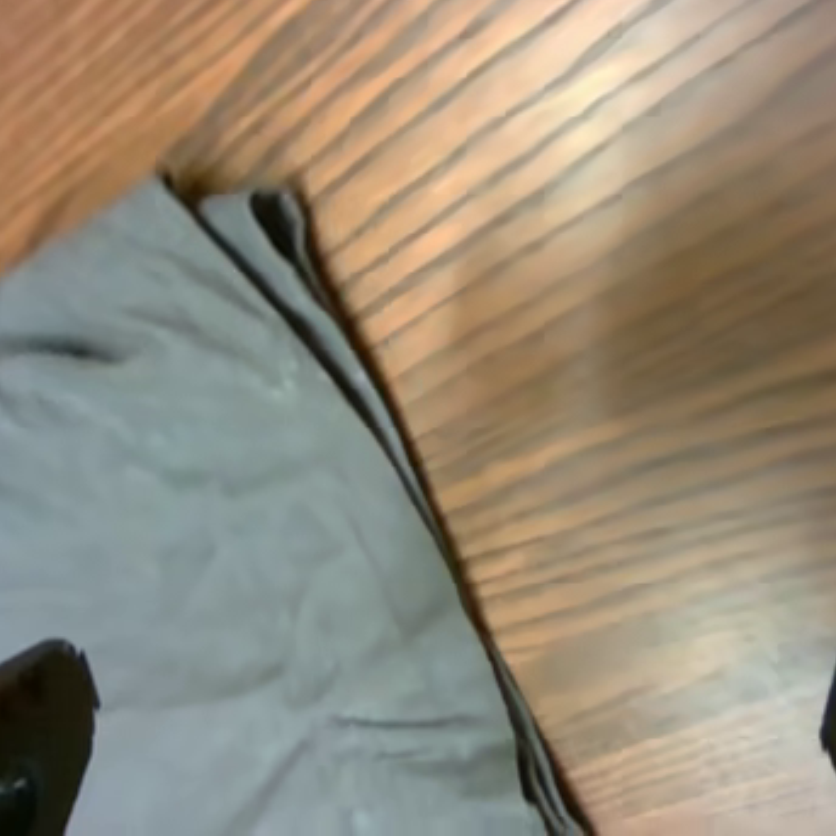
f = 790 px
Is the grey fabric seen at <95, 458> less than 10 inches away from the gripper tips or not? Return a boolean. True
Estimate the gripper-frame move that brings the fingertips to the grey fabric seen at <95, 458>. Left: 4.4 inches, then down: 1.8 inches, then forward: 5.4 inches
